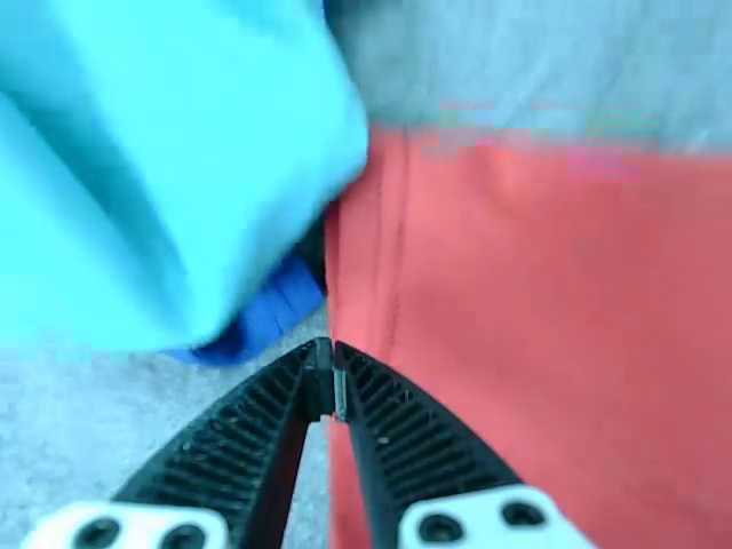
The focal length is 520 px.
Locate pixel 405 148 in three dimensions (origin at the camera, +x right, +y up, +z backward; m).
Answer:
(0.017, 0.039, -0.169)

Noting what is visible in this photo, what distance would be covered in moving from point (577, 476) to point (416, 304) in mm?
78

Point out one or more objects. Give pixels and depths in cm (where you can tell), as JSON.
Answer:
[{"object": "teal shirt", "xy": [150, 160]}, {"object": "red shirt", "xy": [538, 332], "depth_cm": 17.1}]

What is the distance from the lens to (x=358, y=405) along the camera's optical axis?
102 millimetres

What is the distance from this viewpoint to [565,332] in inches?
6.72

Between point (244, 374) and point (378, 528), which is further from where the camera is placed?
point (244, 374)

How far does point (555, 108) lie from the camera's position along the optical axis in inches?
6.57

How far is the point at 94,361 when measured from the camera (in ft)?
0.574

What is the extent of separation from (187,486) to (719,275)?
0.170 meters

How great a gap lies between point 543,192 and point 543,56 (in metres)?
0.043

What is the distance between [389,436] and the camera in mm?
93

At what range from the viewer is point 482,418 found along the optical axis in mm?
174

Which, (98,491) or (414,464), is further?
(98,491)

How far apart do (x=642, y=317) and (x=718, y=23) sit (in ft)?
0.317

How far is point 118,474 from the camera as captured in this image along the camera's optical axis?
178 millimetres

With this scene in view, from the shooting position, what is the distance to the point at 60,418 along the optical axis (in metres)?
0.177

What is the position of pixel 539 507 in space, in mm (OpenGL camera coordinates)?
(27, -34, -75)
